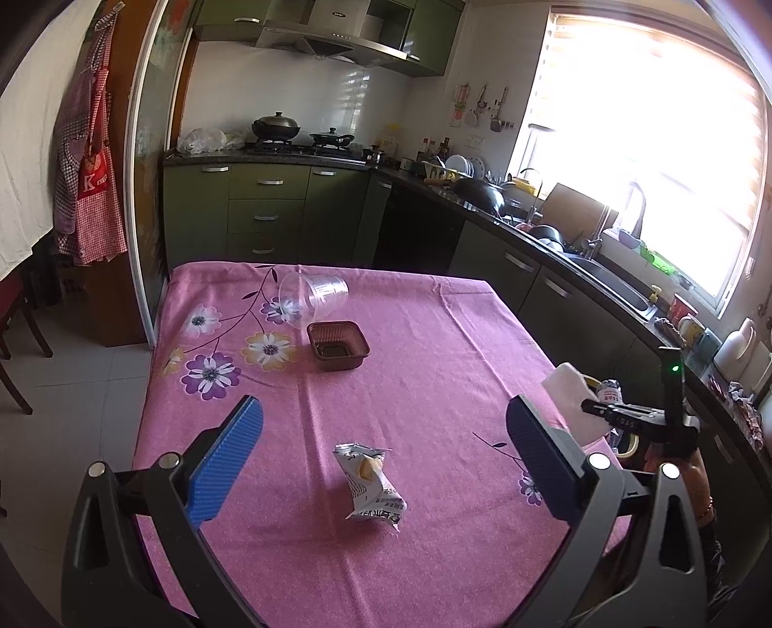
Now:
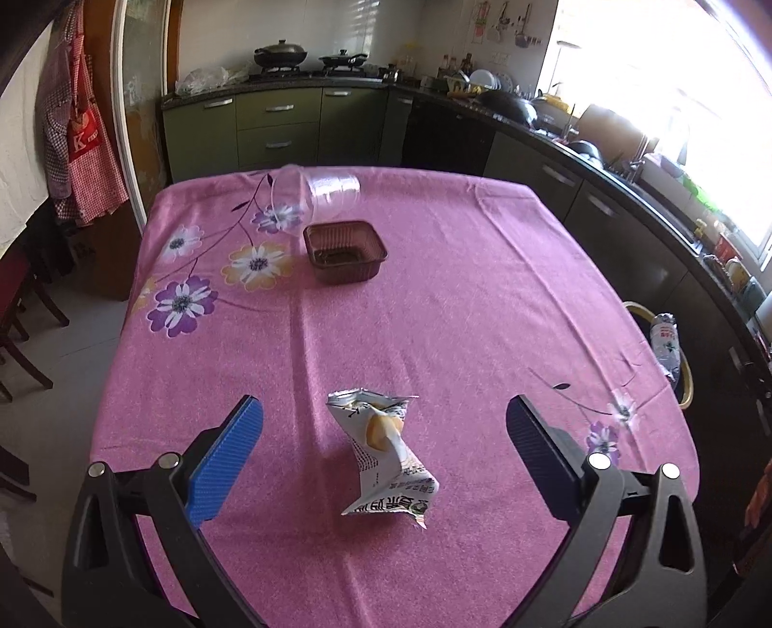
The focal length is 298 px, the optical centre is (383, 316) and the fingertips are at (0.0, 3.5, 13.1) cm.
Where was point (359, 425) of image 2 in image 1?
[355, 465]
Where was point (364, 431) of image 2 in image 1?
[358, 468]
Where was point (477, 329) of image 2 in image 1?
[434, 404]
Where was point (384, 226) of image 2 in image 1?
[365, 323]
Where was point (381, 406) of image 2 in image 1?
[368, 454]
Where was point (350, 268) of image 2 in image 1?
[341, 360]
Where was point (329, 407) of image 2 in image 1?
[335, 454]
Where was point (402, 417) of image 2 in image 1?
[381, 461]
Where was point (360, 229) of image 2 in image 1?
[348, 328]
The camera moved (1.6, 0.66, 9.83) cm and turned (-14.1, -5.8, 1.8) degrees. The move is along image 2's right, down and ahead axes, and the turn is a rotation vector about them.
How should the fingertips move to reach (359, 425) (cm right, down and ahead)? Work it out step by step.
Match in image 1: (355, 465)
Lens distortion: too large to triangulate
Estimated depth: about 15.0 cm
Right of the camera: about -1.3 cm
Down from the camera: about 5.7 cm
Offset = (right, down, depth) - fingertips = (-1.3, 5.7, 15.0) - (0.0, 3.5, 13.1) = (-1.3, 2.2, 1.9) cm
Would closing now pinch that exact spot? no
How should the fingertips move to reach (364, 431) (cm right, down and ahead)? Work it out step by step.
Match in image 1: (358, 468)
Lens distortion: too large to triangulate
Estimated depth: about 14.8 cm
Right of the camera: about -1.0 cm
Down from the camera: about 6.0 cm
Offset = (right, down, depth) - fingertips = (-1.0, 6.0, 14.8) - (0.0, 3.5, 13.1) = (-1.0, 2.5, 1.7) cm
Would closing now pinch that exact spot? no
